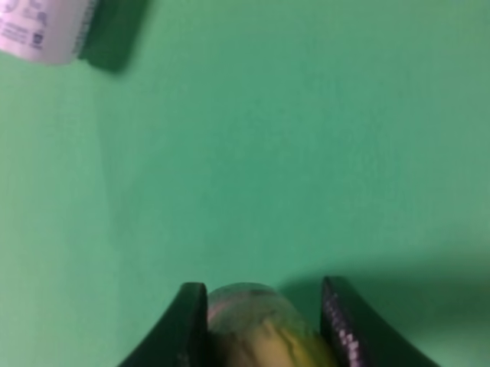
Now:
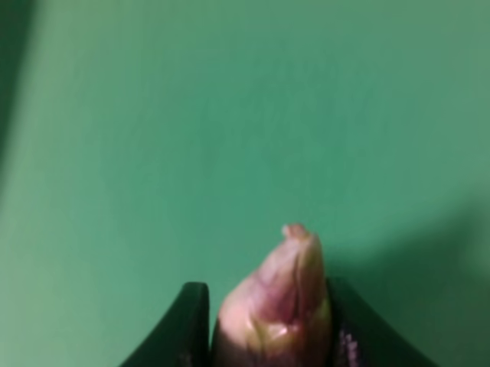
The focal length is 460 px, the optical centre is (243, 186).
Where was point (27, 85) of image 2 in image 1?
out of view
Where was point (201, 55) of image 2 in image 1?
out of view
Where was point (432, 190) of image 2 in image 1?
out of view
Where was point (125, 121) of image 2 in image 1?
out of view
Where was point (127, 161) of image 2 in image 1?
out of view
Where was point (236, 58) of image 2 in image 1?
out of view
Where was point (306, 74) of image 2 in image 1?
out of view
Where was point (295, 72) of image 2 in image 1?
out of view
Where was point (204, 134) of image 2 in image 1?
out of view
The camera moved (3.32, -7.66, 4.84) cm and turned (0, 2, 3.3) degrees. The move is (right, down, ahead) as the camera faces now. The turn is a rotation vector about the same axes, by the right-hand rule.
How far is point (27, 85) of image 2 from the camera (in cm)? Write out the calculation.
Match in image 1: out of view, so can't triangulate
Depth: about 16.0 cm
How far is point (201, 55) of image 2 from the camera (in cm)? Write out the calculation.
Match in image 1: out of view, so can't triangulate
Depth: about 14.0 cm
